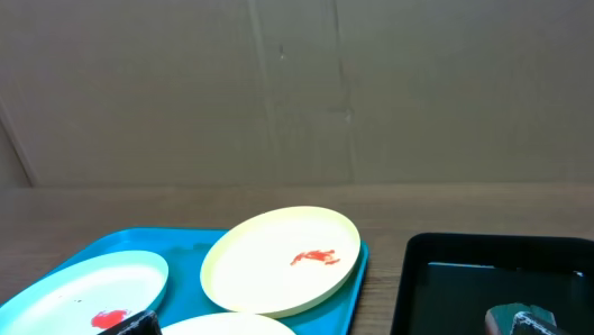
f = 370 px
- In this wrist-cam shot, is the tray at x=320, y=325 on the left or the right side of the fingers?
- left
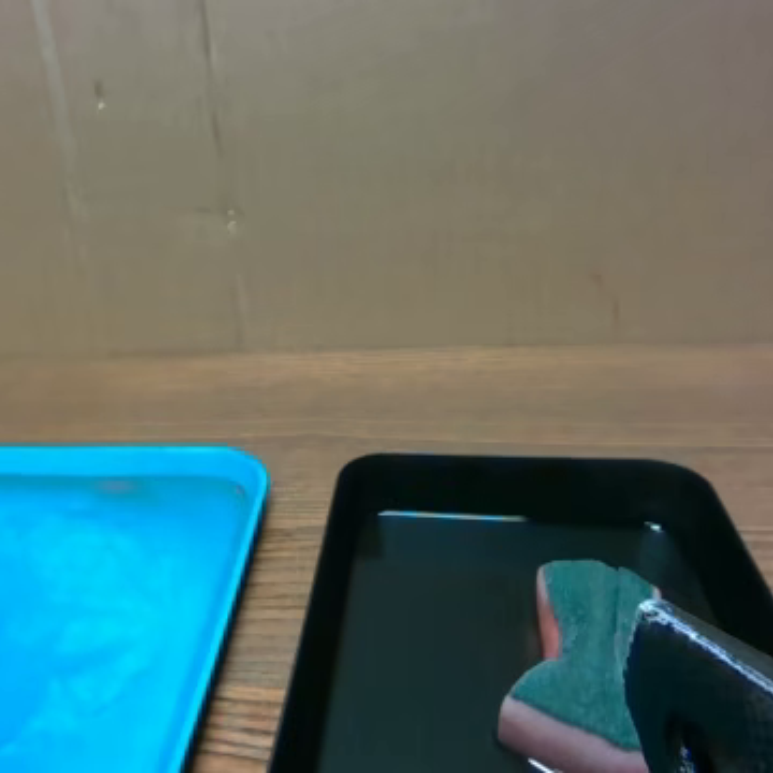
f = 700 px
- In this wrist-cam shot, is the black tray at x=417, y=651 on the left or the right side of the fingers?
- right
